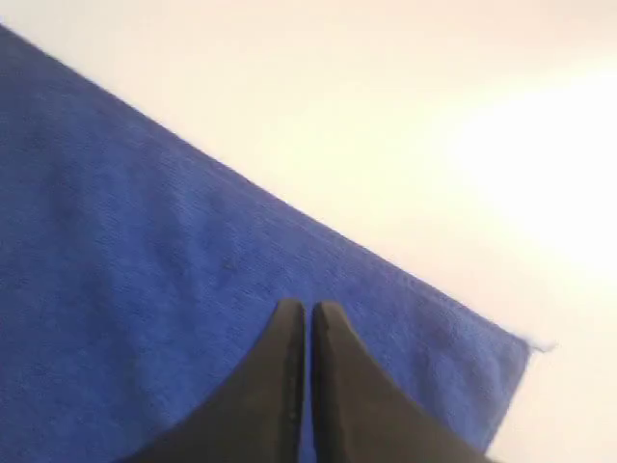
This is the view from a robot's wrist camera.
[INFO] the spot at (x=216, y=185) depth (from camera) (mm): 205
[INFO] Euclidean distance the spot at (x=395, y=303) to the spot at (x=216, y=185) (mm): 103
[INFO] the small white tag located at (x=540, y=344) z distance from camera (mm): 255
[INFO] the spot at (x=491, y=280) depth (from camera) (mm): 245
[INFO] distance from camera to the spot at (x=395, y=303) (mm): 231
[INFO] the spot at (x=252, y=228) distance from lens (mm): 211
